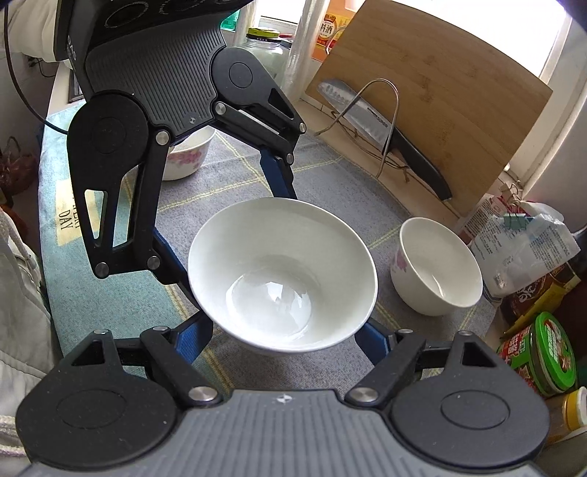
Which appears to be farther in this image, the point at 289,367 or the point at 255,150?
the point at 255,150

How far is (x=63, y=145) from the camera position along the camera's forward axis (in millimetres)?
291

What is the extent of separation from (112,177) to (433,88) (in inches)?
15.63

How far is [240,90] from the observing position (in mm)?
139

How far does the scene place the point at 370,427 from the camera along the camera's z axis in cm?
4.2

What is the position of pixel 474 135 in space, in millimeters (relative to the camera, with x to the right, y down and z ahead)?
(252, -153, 271)

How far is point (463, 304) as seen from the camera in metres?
0.208

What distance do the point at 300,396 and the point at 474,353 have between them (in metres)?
0.063

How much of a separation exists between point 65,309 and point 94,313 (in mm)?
31

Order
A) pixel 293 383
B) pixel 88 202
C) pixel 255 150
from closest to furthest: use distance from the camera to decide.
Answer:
1. pixel 293 383
2. pixel 88 202
3. pixel 255 150

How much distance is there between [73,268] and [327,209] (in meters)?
0.279

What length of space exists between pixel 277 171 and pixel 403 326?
0.181 metres

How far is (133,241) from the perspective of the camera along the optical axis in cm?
11.6

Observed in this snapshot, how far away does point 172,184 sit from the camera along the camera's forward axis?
0.941 ft

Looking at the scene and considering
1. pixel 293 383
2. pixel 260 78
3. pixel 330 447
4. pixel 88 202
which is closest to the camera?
pixel 330 447

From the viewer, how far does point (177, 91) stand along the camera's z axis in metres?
0.114

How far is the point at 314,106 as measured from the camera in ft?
1.768

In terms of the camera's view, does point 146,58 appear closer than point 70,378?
No

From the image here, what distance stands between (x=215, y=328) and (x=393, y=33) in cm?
47.3

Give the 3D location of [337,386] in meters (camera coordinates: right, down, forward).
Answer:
(0.041, 0.104, 0.189)

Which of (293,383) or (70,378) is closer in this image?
(70,378)

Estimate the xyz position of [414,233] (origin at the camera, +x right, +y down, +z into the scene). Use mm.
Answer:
(138, -20, 266)

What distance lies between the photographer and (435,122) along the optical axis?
30.3cm
